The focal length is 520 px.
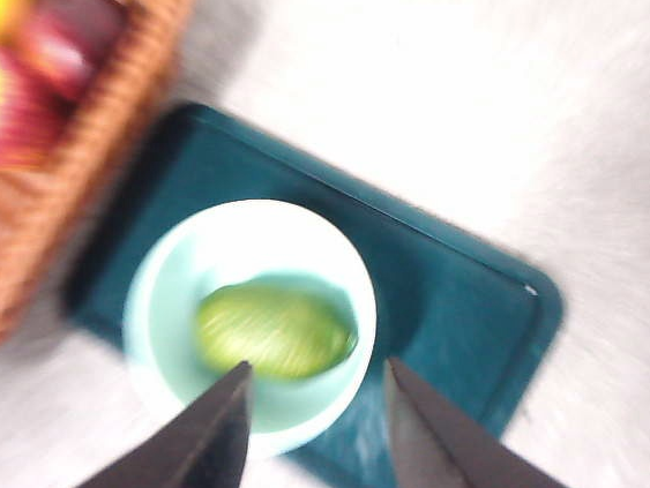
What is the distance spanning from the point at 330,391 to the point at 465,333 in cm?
8.4

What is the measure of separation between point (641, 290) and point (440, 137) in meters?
0.14

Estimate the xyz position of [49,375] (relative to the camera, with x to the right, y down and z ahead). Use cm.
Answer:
(-17.4, 8.3, 32.6)

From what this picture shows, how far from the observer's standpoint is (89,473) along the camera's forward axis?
0.31 metres

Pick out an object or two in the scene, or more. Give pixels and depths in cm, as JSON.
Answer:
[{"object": "avocado", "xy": [274, 332], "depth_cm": 24.9}]

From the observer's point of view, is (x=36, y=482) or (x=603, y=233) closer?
(x=603, y=233)

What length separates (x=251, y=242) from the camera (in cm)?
27.6

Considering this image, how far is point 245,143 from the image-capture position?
327mm

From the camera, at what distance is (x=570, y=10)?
31.3 cm

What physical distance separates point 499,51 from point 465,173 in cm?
7.8

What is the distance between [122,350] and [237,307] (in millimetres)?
108

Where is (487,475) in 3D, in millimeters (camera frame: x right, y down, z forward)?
(23, 33, 74)

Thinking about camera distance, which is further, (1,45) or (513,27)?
(513,27)

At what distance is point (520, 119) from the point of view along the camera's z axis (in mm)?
308

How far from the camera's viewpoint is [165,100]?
340 millimetres

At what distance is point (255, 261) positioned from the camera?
280 millimetres

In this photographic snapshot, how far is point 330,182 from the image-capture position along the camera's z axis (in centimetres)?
31.2

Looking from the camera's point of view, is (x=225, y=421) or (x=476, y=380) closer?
(x=225, y=421)
